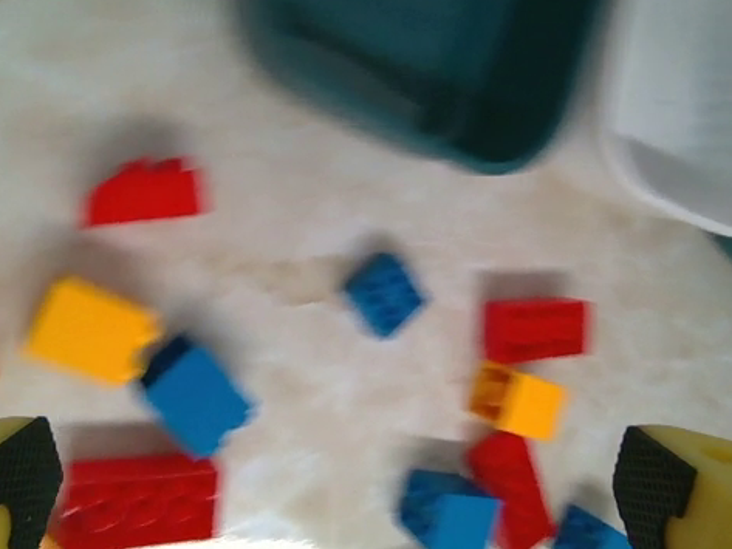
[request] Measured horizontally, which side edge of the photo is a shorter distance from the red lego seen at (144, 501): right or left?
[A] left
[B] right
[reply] [A] left
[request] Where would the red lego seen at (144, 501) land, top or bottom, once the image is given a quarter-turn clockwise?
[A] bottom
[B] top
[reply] [B] top
